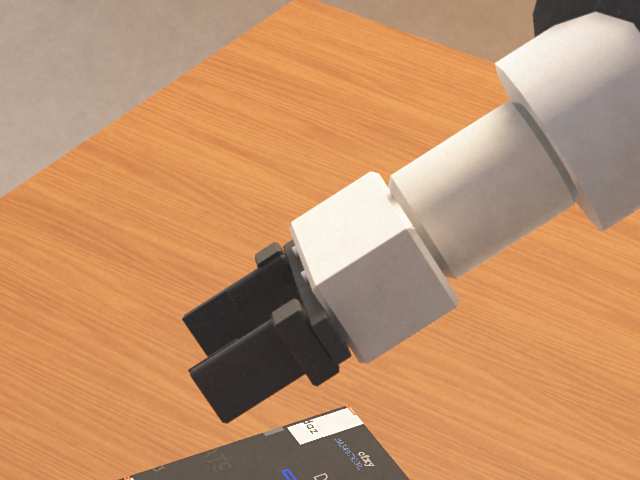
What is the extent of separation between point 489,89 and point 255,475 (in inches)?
18.93

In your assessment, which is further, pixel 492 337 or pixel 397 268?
pixel 492 337

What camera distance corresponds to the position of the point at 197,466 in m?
1.115

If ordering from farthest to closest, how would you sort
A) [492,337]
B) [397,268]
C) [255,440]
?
[492,337]
[255,440]
[397,268]

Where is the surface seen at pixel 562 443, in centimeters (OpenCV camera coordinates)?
(14.3, 12.0, 116.0)

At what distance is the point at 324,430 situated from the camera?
45.05 inches

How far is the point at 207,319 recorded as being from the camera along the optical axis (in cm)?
69.9

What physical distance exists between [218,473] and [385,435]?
0.109m

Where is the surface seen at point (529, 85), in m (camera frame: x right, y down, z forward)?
(0.068, -0.050, 0.639)

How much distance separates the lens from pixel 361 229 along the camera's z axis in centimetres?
64.8

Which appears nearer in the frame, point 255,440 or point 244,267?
point 255,440

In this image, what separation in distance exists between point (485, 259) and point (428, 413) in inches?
20.71

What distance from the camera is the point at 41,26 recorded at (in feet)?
9.832

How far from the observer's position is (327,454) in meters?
1.127

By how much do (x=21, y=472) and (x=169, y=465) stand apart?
0.086 m

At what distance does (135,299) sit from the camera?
1.261m

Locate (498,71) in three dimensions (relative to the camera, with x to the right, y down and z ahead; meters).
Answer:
(0.061, -0.057, 0.669)

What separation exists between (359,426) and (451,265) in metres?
0.505

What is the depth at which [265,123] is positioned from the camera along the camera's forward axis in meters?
1.439

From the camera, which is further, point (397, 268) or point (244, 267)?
point (244, 267)

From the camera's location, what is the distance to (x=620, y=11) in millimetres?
640

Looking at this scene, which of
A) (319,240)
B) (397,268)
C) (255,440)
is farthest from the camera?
(255,440)

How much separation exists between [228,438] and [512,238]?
52.4 cm
